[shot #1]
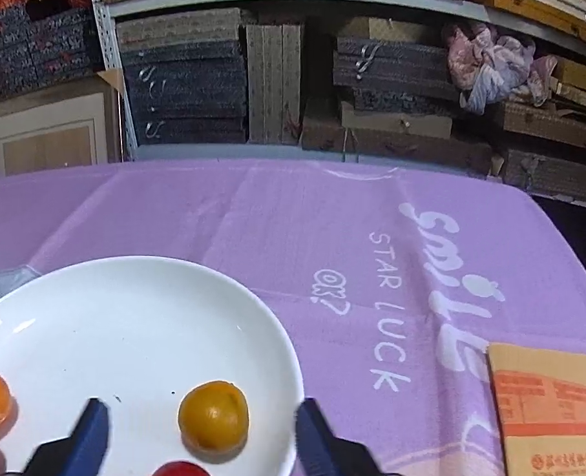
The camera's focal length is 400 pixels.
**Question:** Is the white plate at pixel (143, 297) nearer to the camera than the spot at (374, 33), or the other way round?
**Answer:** the white plate at pixel (143, 297)

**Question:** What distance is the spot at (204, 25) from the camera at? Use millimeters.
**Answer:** 1073mm

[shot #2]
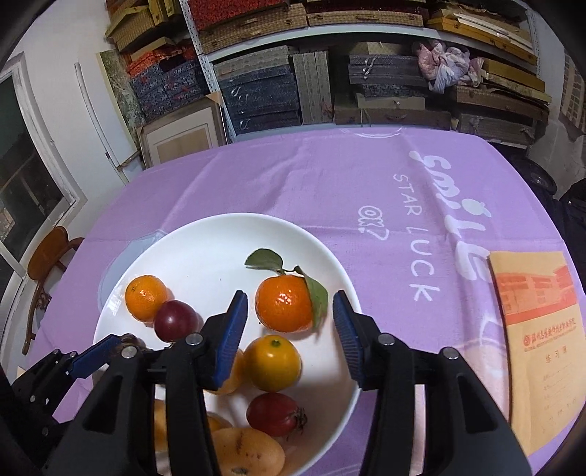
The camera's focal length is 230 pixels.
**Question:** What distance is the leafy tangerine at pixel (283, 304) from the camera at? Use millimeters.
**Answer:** 133mm

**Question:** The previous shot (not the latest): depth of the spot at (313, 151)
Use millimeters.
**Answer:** 1224mm

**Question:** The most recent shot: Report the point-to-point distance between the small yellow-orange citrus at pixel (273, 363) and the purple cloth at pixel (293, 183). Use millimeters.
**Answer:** 247mm

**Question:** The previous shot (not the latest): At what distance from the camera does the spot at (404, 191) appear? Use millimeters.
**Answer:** 487mm

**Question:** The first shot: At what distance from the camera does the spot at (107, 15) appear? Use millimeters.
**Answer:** 1024mm

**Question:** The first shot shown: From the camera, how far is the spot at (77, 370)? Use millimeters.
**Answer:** 230mm

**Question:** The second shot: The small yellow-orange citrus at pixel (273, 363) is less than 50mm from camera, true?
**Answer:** no

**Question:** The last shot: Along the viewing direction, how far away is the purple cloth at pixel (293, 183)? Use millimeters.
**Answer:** 310mm

